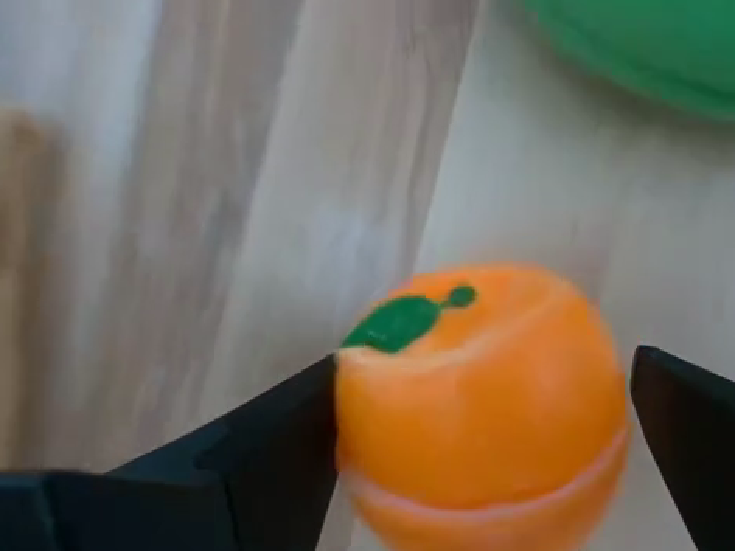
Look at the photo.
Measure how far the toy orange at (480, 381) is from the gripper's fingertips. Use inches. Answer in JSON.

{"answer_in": 1.1}

